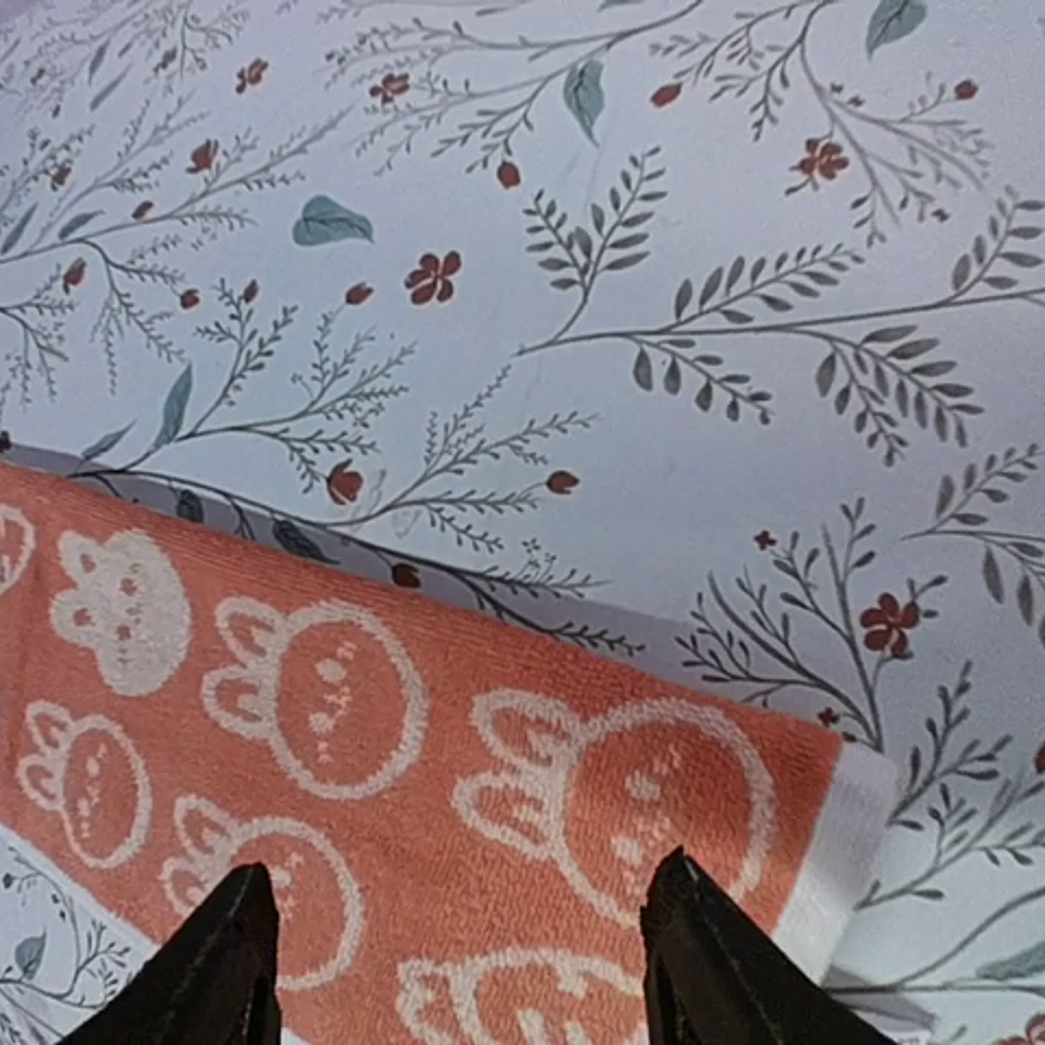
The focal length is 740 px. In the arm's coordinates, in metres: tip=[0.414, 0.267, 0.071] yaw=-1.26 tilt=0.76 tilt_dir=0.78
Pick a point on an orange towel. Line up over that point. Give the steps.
Orange towel: pixel (175, 702)
Going straight down, the gripper lands at: (568, 823)
Offset right in the image ≈ -0.113 m
Offset up in the image ≈ 0.026 m
Image right, in the arm's axes = (cos(yaw), sin(yaw)) = (cos(-1.26), sin(-1.26)) = (0.306, -0.952)
Image up, in the arm's axes = (-sin(yaw), cos(yaw)) = (0.952, 0.306)
Move = offset right · image right + offset up · image up = -0.113 · (0.306, -0.952) + 0.026 · (0.952, 0.306) = (-0.010, 0.116) m
New position = tip + move = (0.414, 0.267) + (-0.010, 0.116) = (0.404, 0.383) m
Distance to move = √((-0.010)² + 0.116²) = 0.116 m
Lined up to begin with (within 0.02 m)? 0.116 ≥ 0.02, so no
